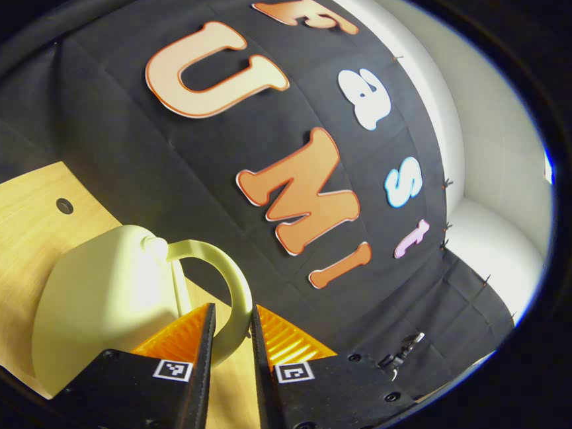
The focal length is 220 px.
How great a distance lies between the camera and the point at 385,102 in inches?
21.38

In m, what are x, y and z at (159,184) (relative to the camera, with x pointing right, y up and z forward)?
(-0.341, 0.097, 0.494)

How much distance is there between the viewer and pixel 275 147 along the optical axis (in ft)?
1.768

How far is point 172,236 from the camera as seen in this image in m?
0.578

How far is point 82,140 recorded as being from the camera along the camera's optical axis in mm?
345

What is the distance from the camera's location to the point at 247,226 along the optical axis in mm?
635

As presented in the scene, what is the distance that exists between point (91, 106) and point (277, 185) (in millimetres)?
599

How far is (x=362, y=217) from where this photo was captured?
2.371ft

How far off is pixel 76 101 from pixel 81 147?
168 millimetres

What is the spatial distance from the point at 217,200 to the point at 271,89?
378mm

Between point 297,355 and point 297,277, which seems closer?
point 297,355

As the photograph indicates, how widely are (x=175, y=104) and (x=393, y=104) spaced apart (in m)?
0.662

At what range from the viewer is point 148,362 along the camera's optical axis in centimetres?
5.1

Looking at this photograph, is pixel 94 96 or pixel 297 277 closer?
pixel 94 96

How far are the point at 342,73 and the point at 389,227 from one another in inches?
25.33

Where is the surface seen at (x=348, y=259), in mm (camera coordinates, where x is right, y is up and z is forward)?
(262, -202, 821)

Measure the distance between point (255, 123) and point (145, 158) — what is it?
0.309 metres

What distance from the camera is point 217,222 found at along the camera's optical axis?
601 millimetres

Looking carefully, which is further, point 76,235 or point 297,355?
point 76,235

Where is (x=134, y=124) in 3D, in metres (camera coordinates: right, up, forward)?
(-0.368, 0.270, 0.390)

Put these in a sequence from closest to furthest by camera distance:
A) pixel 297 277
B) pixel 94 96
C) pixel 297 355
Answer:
pixel 297 355 → pixel 94 96 → pixel 297 277

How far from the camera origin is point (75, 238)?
340 millimetres

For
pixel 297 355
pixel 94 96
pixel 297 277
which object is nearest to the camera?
pixel 297 355
